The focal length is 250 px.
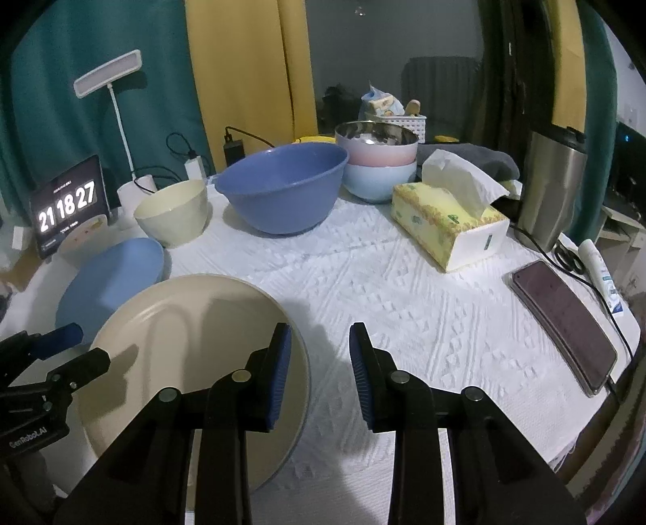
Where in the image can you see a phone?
(565, 322)

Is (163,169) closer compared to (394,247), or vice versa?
(394,247)

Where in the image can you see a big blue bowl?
[282,185]

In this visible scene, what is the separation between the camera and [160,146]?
409 millimetres

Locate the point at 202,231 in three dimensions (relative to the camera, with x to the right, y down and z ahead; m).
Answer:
(-0.173, -0.047, 0.335)

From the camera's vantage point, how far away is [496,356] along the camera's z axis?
0.152 m

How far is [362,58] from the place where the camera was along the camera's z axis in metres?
0.587

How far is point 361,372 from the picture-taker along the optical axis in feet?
0.286

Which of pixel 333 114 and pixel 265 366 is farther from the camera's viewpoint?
pixel 333 114

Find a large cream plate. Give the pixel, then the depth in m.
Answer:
(194, 335), 0.190 m

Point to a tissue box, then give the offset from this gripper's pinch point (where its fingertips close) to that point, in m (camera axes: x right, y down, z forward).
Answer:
(447, 222), offset (0.119, -0.075, 0.080)

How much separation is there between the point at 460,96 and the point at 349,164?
1.012 m

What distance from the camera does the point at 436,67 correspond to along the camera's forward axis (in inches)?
27.36

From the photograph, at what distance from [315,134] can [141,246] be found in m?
0.389

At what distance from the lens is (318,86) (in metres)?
0.591

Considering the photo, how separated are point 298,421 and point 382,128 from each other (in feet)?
1.234

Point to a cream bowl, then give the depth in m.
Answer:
[174, 214], 0.271 m

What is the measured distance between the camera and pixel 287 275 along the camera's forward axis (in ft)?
0.829

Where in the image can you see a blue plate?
[109, 282]

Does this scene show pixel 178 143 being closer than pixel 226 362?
No

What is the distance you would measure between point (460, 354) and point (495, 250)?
0.470 ft

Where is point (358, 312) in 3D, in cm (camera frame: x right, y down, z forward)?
(3.3, 4.1, 20.8)

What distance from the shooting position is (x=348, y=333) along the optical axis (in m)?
0.193
